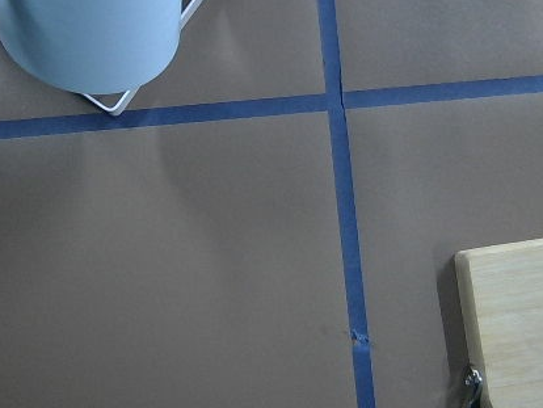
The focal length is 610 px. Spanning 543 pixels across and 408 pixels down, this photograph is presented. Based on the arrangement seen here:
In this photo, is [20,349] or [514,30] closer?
[20,349]

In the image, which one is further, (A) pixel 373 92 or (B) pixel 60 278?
(A) pixel 373 92

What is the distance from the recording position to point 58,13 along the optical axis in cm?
21.1

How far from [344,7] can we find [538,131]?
0.431 feet

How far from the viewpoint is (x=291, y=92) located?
34.6 centimetres

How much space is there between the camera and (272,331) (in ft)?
1.104

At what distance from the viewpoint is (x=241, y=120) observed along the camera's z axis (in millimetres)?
342

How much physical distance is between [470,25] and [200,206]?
0.610 ft

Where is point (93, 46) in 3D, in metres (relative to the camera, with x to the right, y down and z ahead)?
(-0.065, -0.058, 0.221)

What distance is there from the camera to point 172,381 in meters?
0.329

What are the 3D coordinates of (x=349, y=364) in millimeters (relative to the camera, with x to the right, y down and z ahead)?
(43, 89, 340)

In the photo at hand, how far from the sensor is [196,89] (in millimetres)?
341

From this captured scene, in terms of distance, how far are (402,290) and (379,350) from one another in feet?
0.117

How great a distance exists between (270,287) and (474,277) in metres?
0.109

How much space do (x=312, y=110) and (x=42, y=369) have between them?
206 mm

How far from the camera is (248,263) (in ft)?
1.107

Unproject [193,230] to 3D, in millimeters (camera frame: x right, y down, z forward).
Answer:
(-43, 15, 336)

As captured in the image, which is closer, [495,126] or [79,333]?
[79,333]

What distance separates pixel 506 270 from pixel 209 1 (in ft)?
0.724

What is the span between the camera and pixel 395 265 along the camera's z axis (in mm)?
346

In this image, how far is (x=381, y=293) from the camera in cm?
34.4
